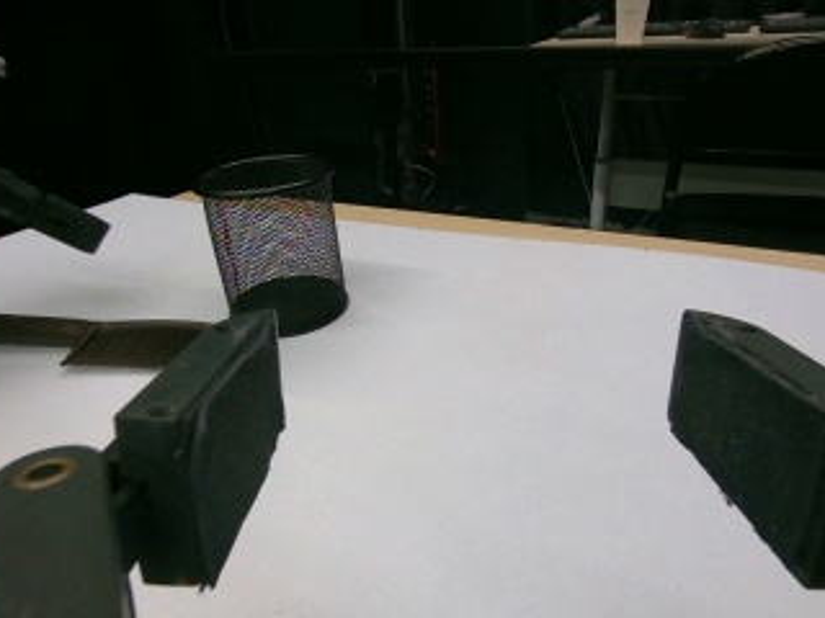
> After a quarter turn to the right, which edge would the cup be closer to, the bottom or top?
top
> Is the strip of image to the left of the cup wider than the strip to its right?
no
> Trimming the image upward from its lower edge, which of the cup or the comb is the first to be trimmed off?
the comb
> Would the comb sit on the right once the photo is rotated through 180 degrees?
yes
